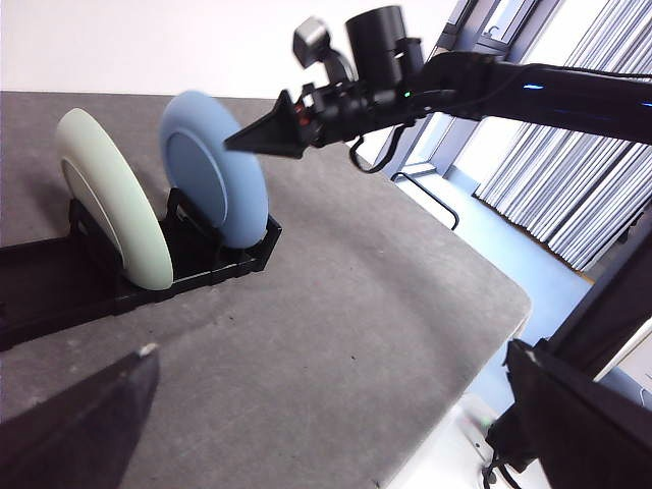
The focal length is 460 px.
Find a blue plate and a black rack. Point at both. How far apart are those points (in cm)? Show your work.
Blue plate: at (222, 180), depth ≈ 49.4 cm
Black rack: at (59, 282), depth ≈ 49.8 cm
Gap in the image plane ≈ 20.6 cm
Depth gap = 49.8 - 49.4 = 0.4 cm
Total distance = √(gap in the image plane² + depth gap²) = √(20.6² + 0.4²) = 20.6 cm
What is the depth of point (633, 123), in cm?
38.3
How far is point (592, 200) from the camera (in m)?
3.203
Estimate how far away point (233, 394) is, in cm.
48.5
